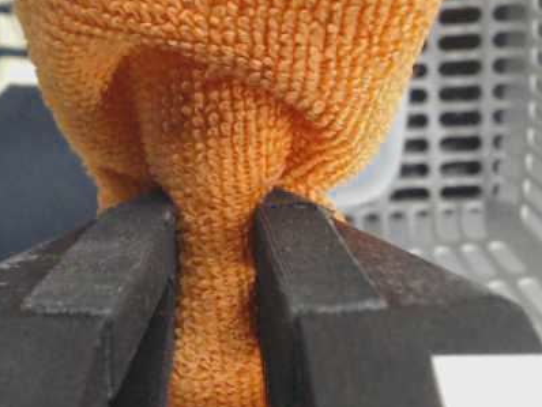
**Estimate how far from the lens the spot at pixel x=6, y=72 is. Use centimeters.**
34.9 centimeters, roughly.

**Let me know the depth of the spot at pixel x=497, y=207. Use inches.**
19.5 inches from the camera.

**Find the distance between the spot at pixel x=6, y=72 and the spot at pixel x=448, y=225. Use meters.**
0.264 meters or so.

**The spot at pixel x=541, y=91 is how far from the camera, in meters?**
Around 0.454 meters.

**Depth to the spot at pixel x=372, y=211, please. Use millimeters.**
It's roughly 502 millimeters from the lens.

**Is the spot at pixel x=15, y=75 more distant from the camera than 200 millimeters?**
Yes

